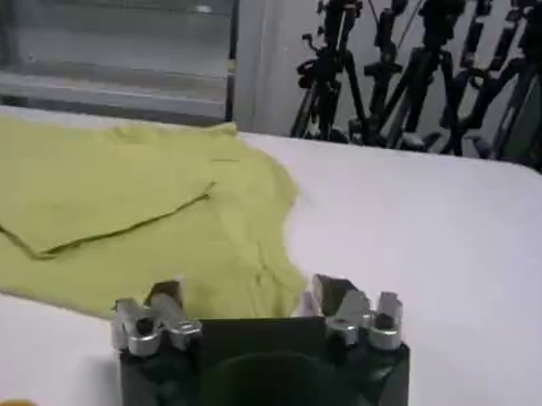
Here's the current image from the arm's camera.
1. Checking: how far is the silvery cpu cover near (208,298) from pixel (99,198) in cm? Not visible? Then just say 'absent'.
absent
2. At which pixel can you see the shirt, and how far away, in cm? Not visible? Then just say 'absent'.
(97,211), 29.9 cm
